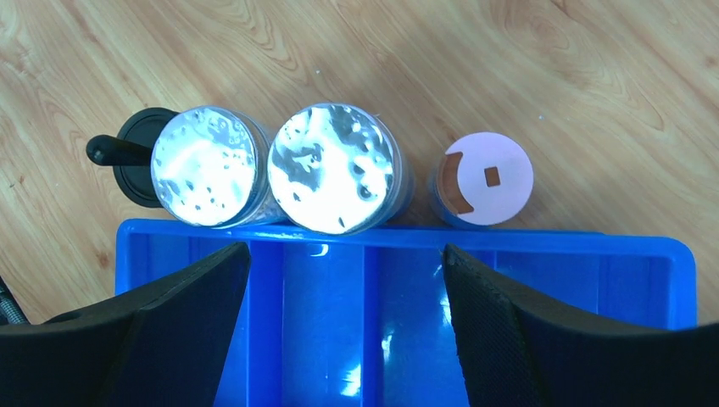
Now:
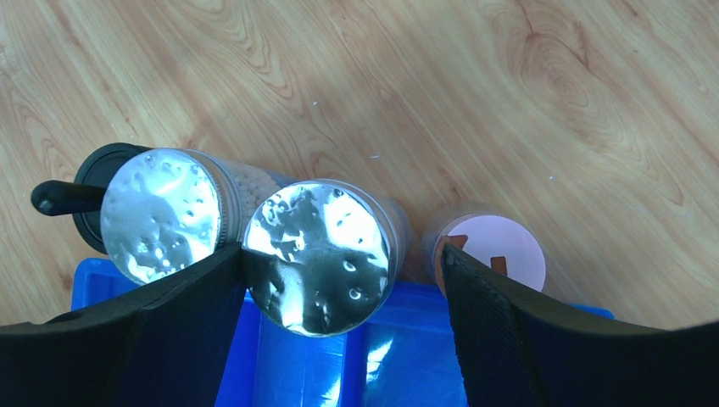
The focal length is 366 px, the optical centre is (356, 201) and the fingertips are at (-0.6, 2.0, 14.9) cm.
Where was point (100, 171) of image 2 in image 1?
[139, 133]
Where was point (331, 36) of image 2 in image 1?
[328, 8]
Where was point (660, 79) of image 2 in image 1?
[634, 16]
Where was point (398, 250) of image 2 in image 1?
[402, 176]
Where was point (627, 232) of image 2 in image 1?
[614, 160]
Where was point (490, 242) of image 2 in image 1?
[483, 155]
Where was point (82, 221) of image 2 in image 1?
[124, 180]
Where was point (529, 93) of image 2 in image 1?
[514, 42]
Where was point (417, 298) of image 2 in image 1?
[425, 232]
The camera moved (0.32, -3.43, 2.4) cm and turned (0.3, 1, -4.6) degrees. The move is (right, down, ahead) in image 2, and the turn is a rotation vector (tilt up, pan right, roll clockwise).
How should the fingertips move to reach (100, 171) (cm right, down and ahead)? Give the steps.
In image 1: (139, 133)
Lens distortion: small
With the camera's turn undone = (139, 133) rotated by (-0.3, -1, 4.6) degrees = (137, 117)
Disparity in y = 117 − 171 = -54 px
Pixels from centre = 117 − 201 = -84 px
Depth = (focal length × move down − pixels from centre × move ahead) ÷ disparity = (366 × (-3.43) − (-84) × 2.4) ÷ (-54) = (-1255.38 − (-201.6)) ÷ (-54) = -1053.78 ÷ (-54) = 19.5 cm
Right of the camera ≈ -13.8 cm
Down from the camera ≈ -1.6 cm
From the fingertips = (right, down, depth) − fingertips = (-13.8, -1.6, 19.5) − (-0.6, 2.0, 14.9) = (-13.2, -3.6, 4.6) cm
Would the fingertips close on that exact spot? no
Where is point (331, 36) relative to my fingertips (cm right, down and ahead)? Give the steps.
In image 1: (328, 8)
Lens distortion: small
With the camera's turn undone = (328, 8) rotated by (-0.3, -1, 4.6) degrees = (337, 8)
Disparity in y = 8 − 36 = -28 px
Pixels from centre = 8 − 201 = -193 px
Depth = (focal length × move down − pixels from centre × move ahead) ÷ disparity = (366 × (-3.43) − (-193) × 2.4) ÷ (-28) = (-1255.38 − (-463.2)) ÷ (-28) = -792.18 ÷ (-28) = 28.3 cm
Right of the camera = (x − centre x) × depth ÷ focal length = (331 − 356) × 28.3 ÷ 366 = -1.9 cm
Down from the camera = (y − centre y) × depth ÷ focal length = (36 − 201) × 28.3 ÷ 366 = -12.8 cm
From the fingertips = (right, down, depth) − fingertips = (-1.9, -12.8, 28.3) − (-0.6, 2.0, 14.9) = (-1.3, -14.8, 13.4) cm
Would the fingertips close on that exact spot? no
